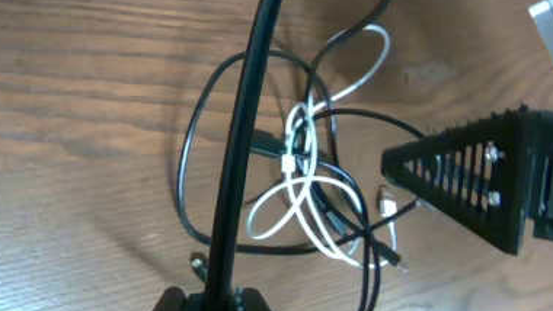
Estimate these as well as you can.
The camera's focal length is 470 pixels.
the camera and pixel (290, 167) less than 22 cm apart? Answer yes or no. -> no
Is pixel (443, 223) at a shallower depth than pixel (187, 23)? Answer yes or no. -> no
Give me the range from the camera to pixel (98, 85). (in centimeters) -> 27.1 cm
